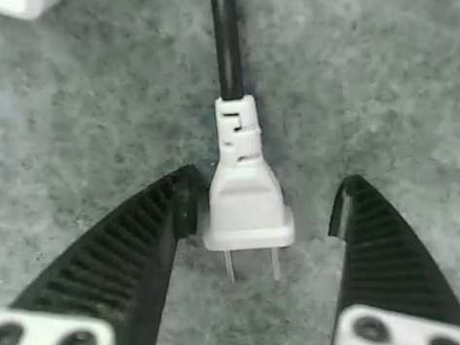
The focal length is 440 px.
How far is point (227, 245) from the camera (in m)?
0.113
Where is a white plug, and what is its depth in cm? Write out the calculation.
Location: (250, 216)
Endpoints: (249, 95), (249, 248)
Size in pixels = 248 - 95 = 153 px
Real size ~ 4.0 cm
Depth = focal length * real size / size in pixels = 440 * 4.0 / 153 = 11.5 cm
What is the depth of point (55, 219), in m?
0.127
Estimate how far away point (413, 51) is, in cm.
10.6
